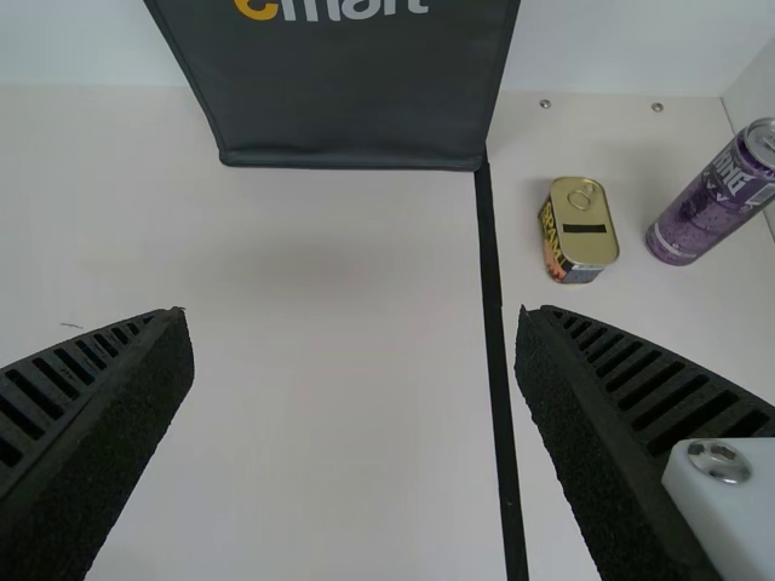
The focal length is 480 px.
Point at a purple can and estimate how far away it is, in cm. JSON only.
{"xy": [715, 199], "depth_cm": 41.0}
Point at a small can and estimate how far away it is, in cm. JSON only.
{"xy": [580, 230], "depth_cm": 46.0}
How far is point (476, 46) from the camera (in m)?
0.404
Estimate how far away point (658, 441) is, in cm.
7.2
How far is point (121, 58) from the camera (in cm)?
56.1
